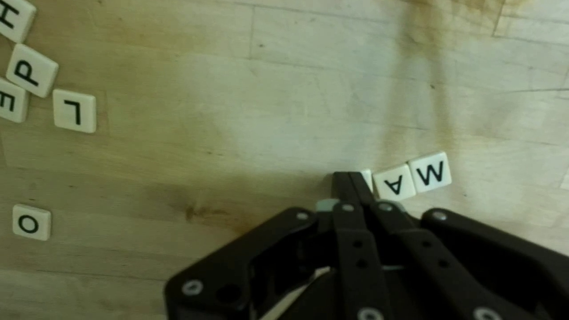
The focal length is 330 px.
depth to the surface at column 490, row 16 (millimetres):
146
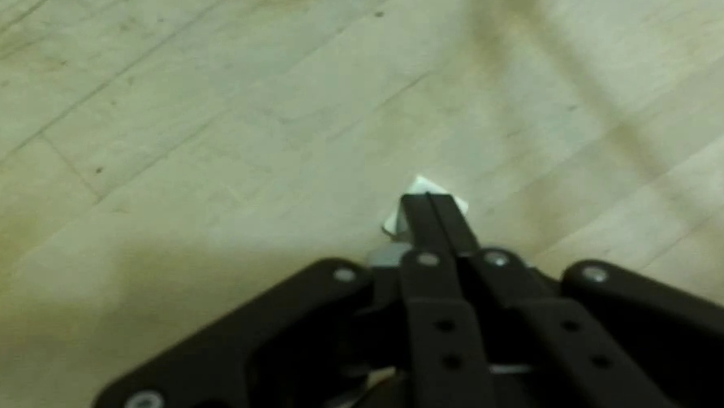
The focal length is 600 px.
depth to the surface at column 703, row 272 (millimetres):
210
